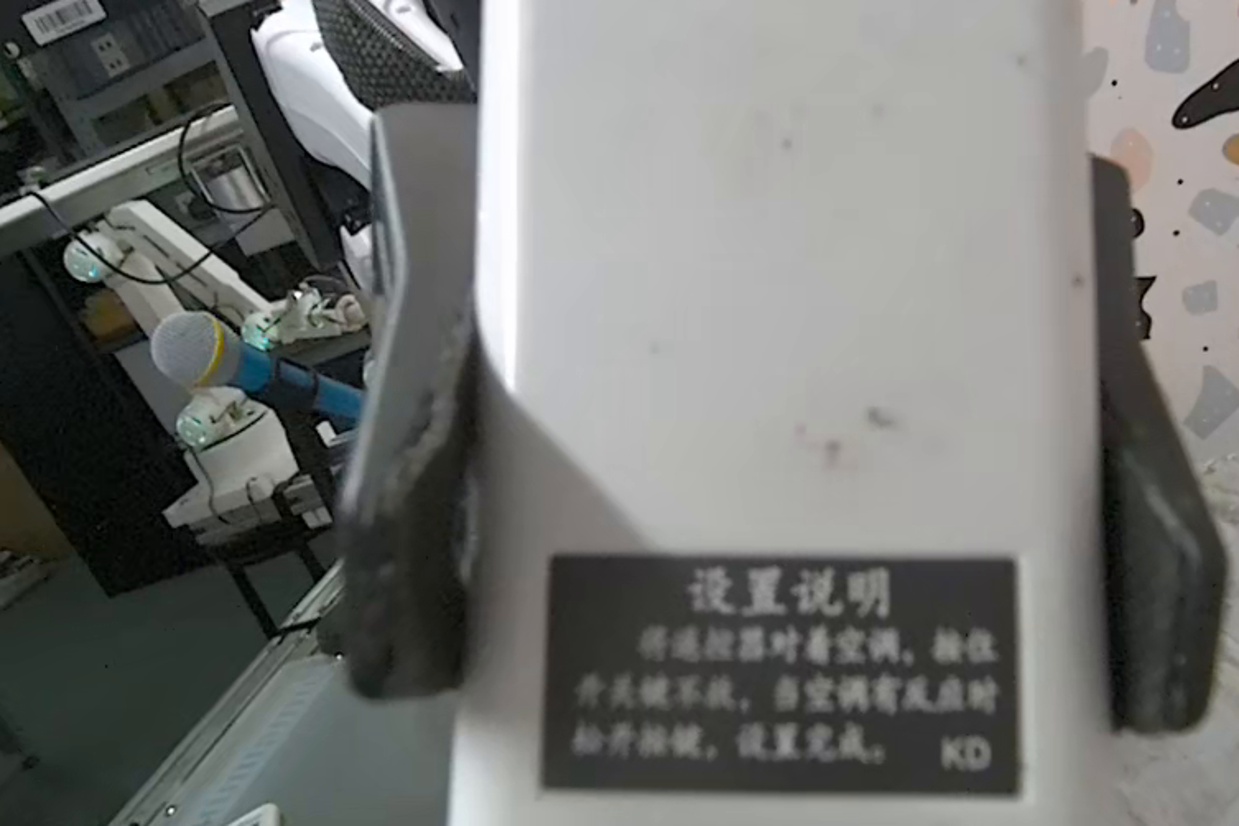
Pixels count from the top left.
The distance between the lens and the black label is 8.1 cm.
